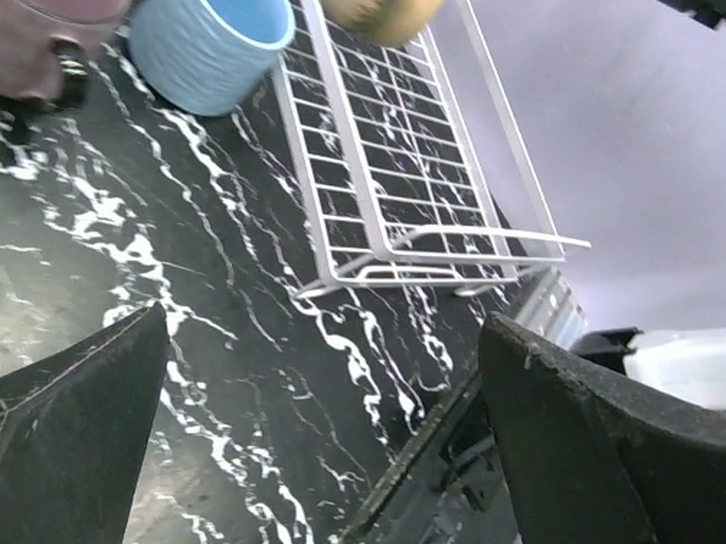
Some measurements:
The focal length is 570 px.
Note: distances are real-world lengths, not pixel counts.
For the log: distance between pixel (654, 134) and pixel (579, 10)? Round it. -> about 0.17 m
Tell me the distance from the viewpoint to pixel (102, 156). Round it. -> about 0.36 m
Work out how far pixel (579, 10) is from the camera's viewpoint. Round it. -> about 0.65 m
From where this photo was taken, how far away is pixel (274, 64)? Round it. -> about 0.44 m
What's the distance between pixel (20, 148) and pixel (226, 223)? Round it. -> about 0.15 m
which is deeper pixel (226, 223) or pixel (20, 148) -> pixel (226, 223)
Need depth of pixel (455, 524) from the camera. Round it. -> about 0.48 m
